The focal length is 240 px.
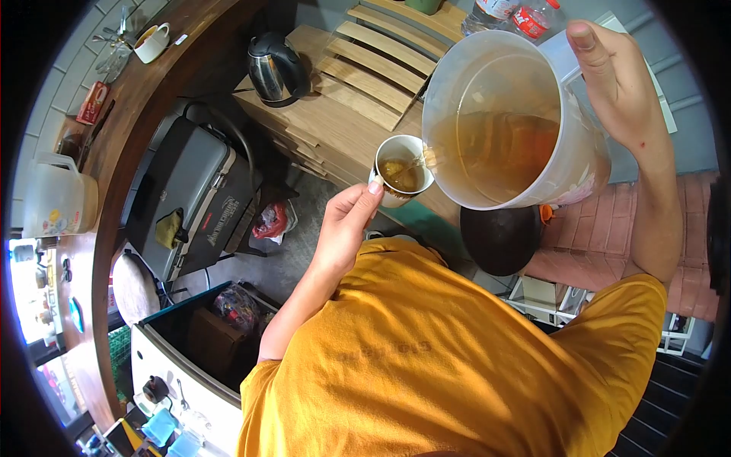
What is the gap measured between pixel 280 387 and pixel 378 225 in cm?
131.1

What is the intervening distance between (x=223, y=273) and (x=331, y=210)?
1494 millimetres

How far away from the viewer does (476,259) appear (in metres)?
0.648

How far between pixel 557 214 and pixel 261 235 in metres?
1.343

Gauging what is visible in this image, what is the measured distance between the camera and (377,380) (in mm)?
164

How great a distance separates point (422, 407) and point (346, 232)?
183mm

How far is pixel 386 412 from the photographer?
136 mm

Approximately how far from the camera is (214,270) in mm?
1400

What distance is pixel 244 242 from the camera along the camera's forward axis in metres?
0.981

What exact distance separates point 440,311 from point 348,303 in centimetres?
11.1

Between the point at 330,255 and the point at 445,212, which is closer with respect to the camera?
the point at 330,255

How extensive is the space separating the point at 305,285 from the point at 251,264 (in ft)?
4.093

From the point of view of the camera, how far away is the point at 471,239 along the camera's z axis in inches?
25.53

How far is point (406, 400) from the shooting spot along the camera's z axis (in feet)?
0.475

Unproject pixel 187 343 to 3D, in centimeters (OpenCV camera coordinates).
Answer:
(-86.7, 51.7, 77.6)

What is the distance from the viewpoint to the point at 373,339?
0.682ft

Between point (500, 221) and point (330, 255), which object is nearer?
point (330, 255)

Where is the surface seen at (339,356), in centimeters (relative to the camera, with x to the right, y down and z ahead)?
(-2.7, 11.2, 19.7)

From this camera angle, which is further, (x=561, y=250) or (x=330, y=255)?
(x=561, y=250)

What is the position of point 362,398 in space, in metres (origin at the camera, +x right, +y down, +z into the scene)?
(-0.005, 0.129, 0.152)

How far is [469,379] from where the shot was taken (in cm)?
14.9
